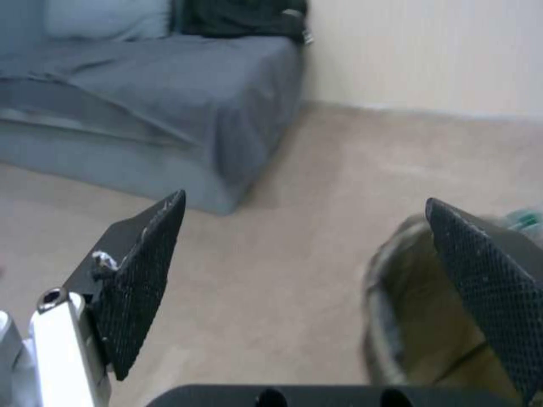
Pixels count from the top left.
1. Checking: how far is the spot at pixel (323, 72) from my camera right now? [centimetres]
130.1 cm
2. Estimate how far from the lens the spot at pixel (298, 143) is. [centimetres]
111.6 cm
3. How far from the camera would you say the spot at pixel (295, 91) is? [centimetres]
110.3 cm
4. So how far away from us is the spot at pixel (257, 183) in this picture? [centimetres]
94.3 cm
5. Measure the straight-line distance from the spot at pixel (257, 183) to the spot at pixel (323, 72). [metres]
0.622 m
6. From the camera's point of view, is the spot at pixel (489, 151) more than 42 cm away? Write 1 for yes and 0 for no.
1
